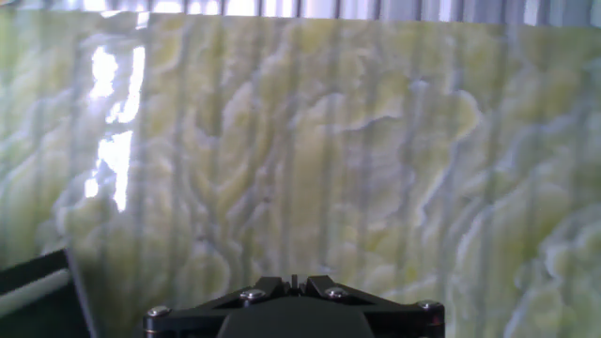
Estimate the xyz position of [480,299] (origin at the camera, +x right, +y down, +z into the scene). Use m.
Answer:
(0.176, 0.133, 0.423)

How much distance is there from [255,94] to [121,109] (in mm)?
147

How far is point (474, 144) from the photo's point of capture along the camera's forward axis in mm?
416

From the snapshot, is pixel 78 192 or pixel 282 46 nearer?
pixel 282 46

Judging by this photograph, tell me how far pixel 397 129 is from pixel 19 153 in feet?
1.35

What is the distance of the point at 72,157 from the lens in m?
0.47

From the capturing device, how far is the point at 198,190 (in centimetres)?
45.1

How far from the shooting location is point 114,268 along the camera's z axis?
18.28 inches

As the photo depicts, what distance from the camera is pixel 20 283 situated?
1.177ft

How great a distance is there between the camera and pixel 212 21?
17.36 inches

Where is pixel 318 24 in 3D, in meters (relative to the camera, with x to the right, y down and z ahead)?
(0.016, -0.141, 0.428)

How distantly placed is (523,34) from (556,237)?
0.647ft

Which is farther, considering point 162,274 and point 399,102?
point 162,274

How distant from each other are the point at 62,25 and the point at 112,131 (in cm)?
12.8

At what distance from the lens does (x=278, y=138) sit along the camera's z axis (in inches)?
17.27

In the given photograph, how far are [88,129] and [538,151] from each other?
462 millimetres

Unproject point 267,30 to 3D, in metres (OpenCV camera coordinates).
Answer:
(-0.037, -0.138, 0.435)

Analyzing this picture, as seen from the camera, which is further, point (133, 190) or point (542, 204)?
point (133, 190)

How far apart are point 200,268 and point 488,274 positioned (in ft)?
0.97

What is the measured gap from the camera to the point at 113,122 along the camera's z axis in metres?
0.46

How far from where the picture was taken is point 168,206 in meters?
0.46
